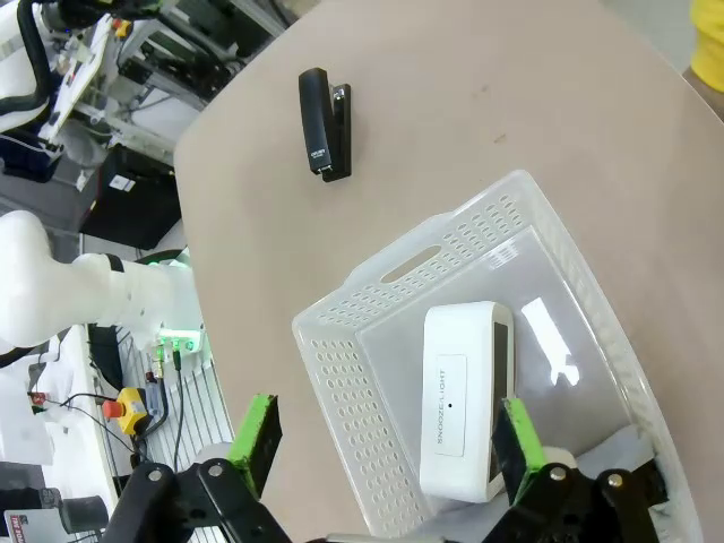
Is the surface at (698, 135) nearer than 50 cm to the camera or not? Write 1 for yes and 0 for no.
1
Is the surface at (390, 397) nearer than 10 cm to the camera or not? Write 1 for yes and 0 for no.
0
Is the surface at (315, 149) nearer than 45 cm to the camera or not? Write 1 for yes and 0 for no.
1
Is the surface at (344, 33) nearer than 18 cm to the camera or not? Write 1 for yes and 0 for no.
0
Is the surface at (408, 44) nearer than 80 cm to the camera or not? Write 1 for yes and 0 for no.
1
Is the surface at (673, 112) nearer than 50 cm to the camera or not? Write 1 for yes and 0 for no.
1
